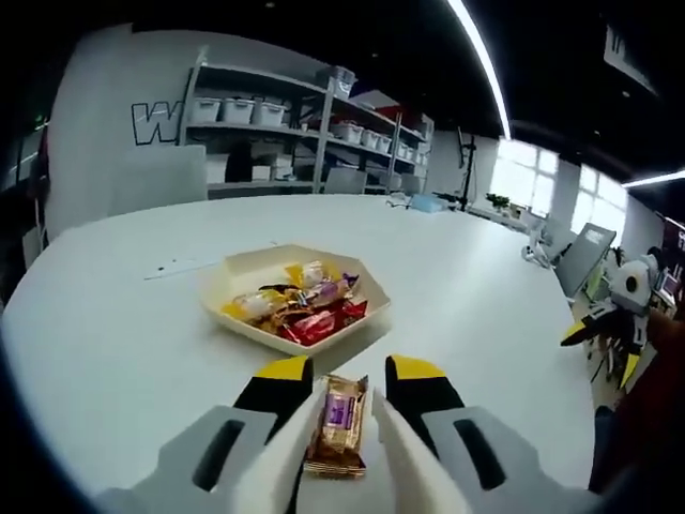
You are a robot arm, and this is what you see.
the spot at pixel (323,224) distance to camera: 62 cm.
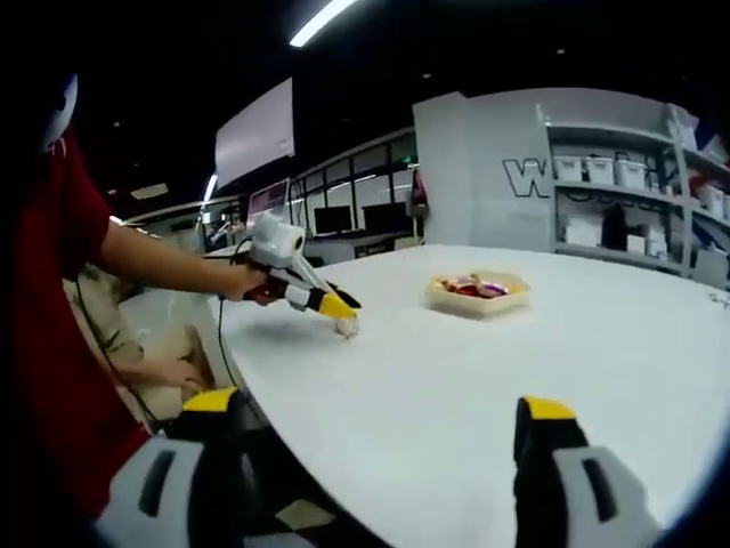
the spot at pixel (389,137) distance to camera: 313 cm.
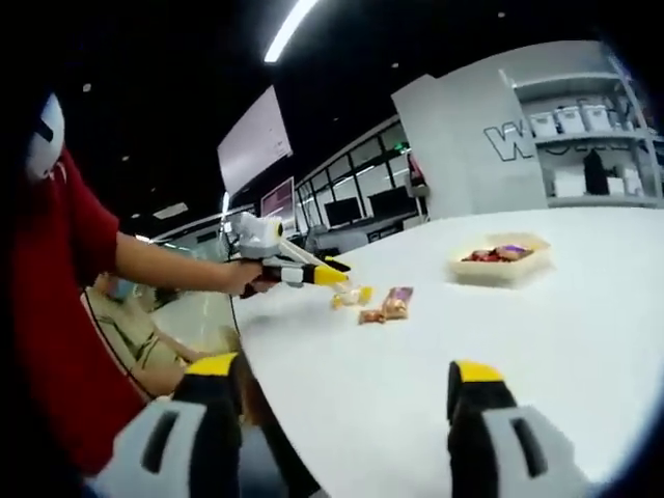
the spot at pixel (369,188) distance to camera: 381 cm.
